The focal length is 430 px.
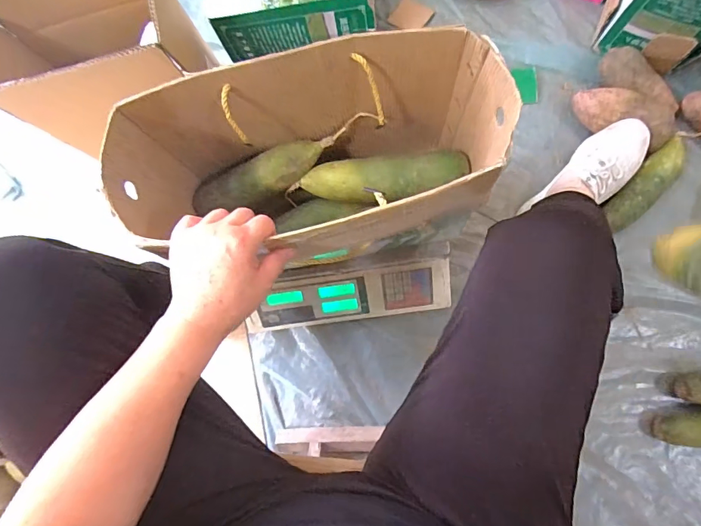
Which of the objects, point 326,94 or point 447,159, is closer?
point 326,94

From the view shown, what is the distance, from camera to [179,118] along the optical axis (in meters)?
0.46

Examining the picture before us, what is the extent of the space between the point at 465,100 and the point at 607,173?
310mm

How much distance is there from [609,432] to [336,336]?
45.7cm

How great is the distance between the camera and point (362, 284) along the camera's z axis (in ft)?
2.21

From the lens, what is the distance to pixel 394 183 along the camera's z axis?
541 mm

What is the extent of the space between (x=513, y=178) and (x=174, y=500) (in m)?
0.67

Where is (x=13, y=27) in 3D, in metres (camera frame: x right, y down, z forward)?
(-0.489, -0.342, 0.619)

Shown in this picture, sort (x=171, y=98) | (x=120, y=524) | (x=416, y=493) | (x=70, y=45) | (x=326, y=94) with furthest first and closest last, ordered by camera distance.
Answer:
1. (x=70, y=45)
2. (x=326, y=94)
3. (x=171, y=98)
4. (x=416, y=493)
5. (x=120, y=524)

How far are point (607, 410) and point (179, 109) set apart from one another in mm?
740

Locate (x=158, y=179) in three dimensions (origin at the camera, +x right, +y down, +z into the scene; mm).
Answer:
(-222, -97, 495)

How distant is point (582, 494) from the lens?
2.170ft

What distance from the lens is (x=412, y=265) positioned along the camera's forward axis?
2.127 feet

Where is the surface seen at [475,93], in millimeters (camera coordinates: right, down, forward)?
(134, -180, 455)

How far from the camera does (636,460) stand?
26.14 inches

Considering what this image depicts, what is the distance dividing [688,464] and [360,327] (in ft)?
1.79

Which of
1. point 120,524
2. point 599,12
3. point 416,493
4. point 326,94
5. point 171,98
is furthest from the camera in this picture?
point 599,12

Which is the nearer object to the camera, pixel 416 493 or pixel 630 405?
pixel 416 493

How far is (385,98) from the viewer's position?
1.663 ft

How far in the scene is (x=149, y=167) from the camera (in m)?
0.47

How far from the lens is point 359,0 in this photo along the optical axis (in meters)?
0.68

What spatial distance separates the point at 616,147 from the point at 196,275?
2.081 ft

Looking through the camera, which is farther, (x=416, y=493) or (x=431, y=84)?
(x=431, y=84)
